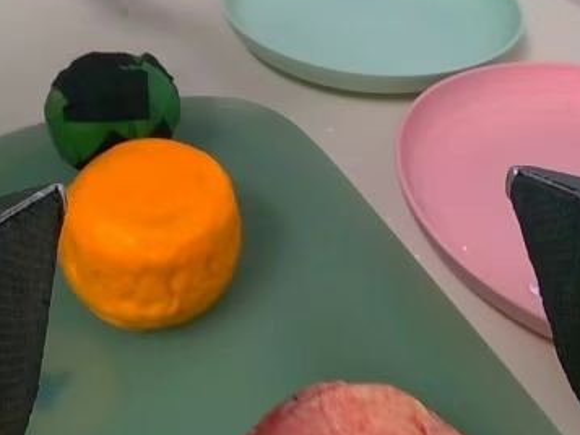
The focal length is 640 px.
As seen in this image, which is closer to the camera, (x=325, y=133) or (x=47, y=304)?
(x=47, y=304)

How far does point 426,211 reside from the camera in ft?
0.968

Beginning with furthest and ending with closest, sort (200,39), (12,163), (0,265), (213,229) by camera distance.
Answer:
(200,39) > (12,163) > (213,229) > (0,265)

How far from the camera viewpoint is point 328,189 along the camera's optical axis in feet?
1.008

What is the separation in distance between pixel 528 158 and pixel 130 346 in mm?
213

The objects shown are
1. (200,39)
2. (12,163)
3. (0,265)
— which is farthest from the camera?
(200,39)

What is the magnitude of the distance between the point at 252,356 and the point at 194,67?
0.208 m

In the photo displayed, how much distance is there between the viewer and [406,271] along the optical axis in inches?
10.78

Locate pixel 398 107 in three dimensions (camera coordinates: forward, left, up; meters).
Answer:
(0.363, -0.060, 0.062)

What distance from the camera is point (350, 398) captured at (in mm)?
163

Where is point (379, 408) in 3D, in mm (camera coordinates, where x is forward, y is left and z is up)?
(161, -21, -45)

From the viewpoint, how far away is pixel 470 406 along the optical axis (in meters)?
0.232

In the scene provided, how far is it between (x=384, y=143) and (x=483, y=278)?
0.103 meters

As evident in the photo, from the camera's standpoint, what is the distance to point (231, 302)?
0.254 metres

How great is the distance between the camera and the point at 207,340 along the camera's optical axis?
9.49 inches

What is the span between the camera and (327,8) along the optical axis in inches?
17.44

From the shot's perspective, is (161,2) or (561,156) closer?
(561,156)

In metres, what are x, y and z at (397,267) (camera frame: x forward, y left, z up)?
(0.276, -0.044, -0.020)

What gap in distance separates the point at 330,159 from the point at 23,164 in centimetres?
15.2

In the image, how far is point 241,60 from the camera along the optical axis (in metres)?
0.393

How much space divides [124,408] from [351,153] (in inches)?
6.74

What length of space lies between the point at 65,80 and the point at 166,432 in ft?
0.512

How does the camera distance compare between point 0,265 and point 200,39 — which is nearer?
point 0,265
